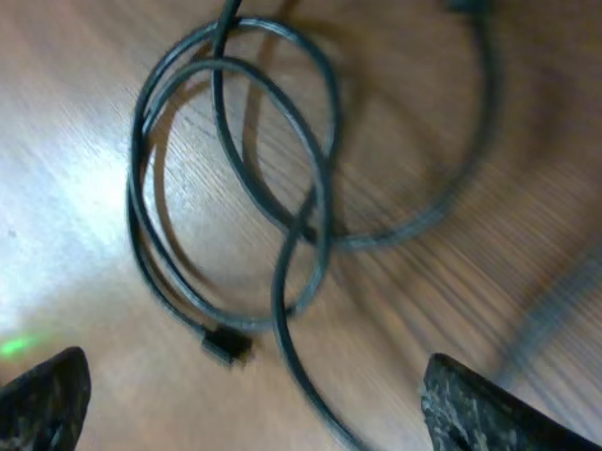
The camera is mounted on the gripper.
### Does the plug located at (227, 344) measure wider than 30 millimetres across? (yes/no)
no

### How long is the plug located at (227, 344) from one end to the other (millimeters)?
~24 millimetres

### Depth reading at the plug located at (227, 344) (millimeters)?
~211 millimetres

